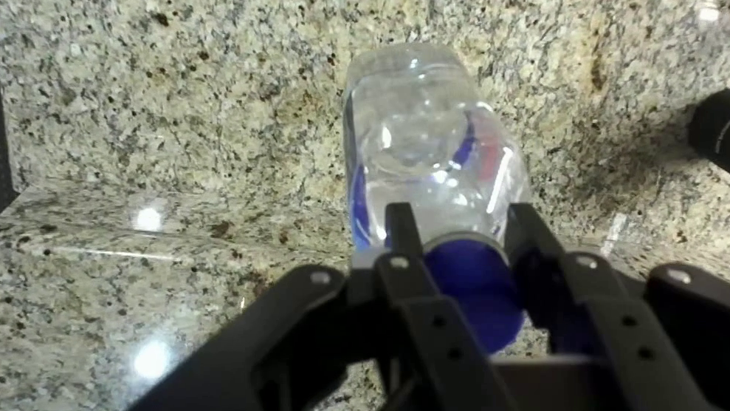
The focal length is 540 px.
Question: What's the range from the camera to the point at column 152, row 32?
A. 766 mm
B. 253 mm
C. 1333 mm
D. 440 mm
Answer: D

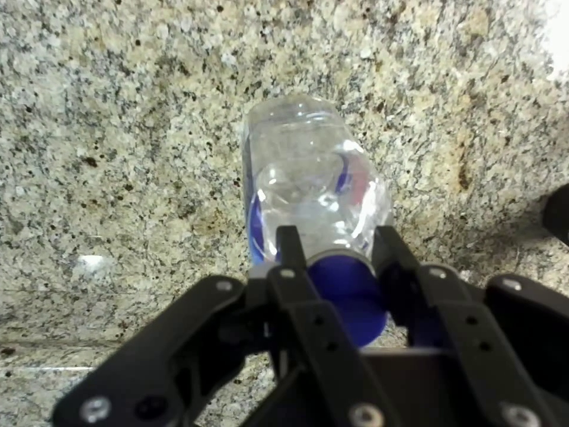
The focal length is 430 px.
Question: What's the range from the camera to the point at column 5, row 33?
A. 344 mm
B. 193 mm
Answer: A

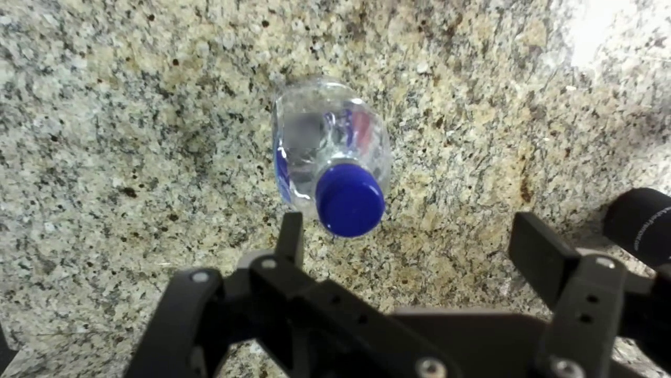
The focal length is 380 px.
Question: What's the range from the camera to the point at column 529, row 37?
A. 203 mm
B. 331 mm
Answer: B

